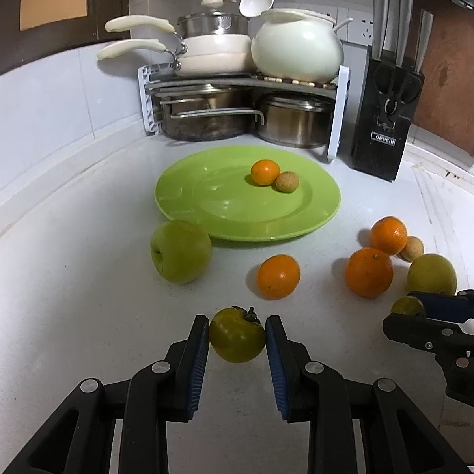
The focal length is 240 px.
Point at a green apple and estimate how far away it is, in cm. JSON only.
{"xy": [181, 251], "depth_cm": 17.0}
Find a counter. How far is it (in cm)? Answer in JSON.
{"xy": [43, 308], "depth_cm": 17.3}
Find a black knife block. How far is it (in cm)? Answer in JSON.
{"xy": [384, 128], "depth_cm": 29.2}
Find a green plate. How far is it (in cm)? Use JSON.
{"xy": [200, 198], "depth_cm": 27.4}
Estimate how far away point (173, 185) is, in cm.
27.9
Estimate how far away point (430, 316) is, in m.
0.130
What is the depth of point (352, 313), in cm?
17.6
